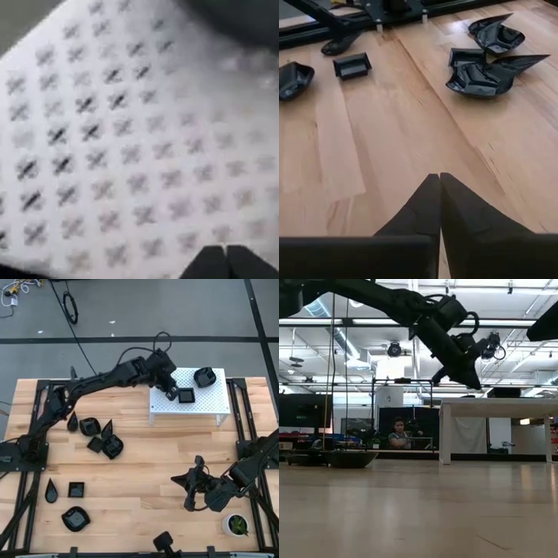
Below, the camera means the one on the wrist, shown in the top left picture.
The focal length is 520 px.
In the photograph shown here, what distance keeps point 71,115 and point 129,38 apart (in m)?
0.04

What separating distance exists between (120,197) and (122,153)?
15 mm

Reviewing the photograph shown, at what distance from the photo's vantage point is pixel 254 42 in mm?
170

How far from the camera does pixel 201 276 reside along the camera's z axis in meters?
0.09

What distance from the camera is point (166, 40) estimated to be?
0.630ft

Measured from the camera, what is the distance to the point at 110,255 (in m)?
0.14

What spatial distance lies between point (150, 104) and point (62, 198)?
45mm

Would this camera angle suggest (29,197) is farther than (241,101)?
No

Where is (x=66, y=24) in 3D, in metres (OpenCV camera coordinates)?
(-0.026, -0.041, 0.191)

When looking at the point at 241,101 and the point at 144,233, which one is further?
the point at 241,101

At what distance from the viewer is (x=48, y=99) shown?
0.17m

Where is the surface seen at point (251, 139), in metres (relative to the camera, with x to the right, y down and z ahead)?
(0.038, 0.000, 0.172)

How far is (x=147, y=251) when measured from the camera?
147mm

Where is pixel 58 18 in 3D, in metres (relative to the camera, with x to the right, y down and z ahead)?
(-0.029, -0.043, 0.193)

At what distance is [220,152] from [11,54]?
7.8 centimetres

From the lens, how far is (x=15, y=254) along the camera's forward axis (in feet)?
0.47

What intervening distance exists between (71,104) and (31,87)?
0.01m

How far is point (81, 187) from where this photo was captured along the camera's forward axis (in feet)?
0.51

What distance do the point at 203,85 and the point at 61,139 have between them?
0.175 feet

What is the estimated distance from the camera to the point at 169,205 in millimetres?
155
